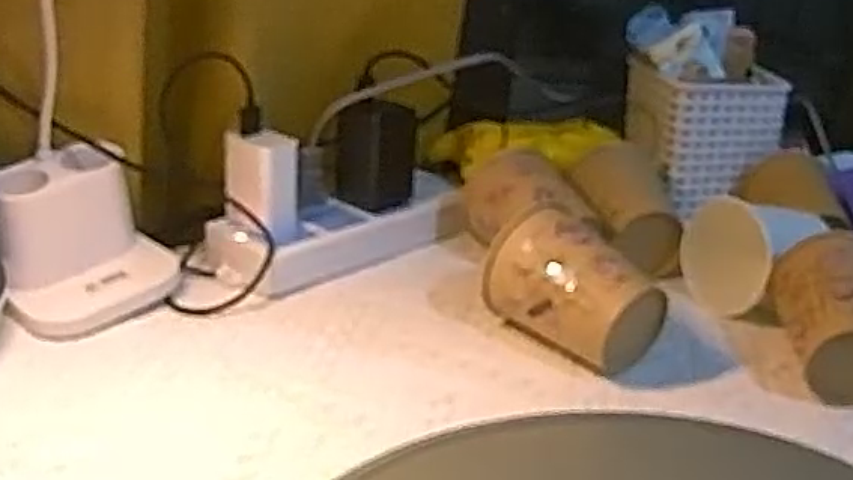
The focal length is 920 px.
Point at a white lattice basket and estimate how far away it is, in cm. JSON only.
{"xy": [709, 128], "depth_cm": 64.6}
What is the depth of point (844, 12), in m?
1.028
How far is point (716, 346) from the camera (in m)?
0.529
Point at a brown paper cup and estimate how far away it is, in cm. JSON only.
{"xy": [835, 298], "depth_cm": 47.1}
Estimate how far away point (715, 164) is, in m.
0.661
